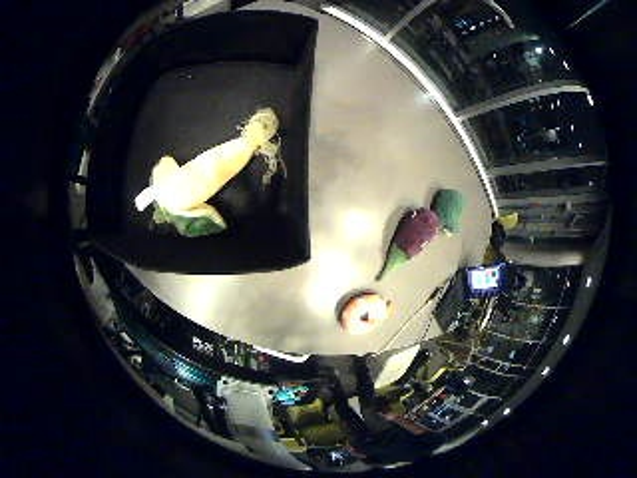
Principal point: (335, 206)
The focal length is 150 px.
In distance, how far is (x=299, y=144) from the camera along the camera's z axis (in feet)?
0.544

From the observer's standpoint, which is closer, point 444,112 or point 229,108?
point 229,108

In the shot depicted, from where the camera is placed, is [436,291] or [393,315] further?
[436,291]

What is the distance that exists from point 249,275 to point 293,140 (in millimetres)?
259

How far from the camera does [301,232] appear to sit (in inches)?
6.12

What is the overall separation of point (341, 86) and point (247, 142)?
27.2 centimetres

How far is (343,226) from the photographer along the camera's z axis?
30.7 centimetres

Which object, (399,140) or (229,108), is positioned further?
(399,140)

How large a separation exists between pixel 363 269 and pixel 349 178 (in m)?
0.212

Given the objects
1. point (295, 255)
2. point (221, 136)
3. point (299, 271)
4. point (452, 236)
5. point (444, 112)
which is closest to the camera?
point (295, 255)

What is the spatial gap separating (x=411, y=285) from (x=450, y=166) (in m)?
0.490

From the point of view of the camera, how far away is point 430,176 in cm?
44.8

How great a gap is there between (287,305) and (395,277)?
0.932 feet

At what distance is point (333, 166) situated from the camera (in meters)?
0.303

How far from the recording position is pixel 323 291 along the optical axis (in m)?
0.282

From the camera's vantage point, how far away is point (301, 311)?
0.852 feet

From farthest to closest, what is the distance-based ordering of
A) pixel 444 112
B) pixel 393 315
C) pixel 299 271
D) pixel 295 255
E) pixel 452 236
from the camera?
pixel 444 112, pixel 452 236, pixel 393 315, pixel 299 271, pixel 295 255

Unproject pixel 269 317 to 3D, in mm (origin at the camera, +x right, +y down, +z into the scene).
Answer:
(-138, 238, 231)

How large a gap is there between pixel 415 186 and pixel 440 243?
0.855 ft

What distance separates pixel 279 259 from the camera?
137 millimetres

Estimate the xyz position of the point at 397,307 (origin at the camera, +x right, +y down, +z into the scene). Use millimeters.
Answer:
(179, 330, 372)

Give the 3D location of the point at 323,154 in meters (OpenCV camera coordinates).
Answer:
(-0.030, -0.092, 0.294)

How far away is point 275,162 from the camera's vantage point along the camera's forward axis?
24.0cm
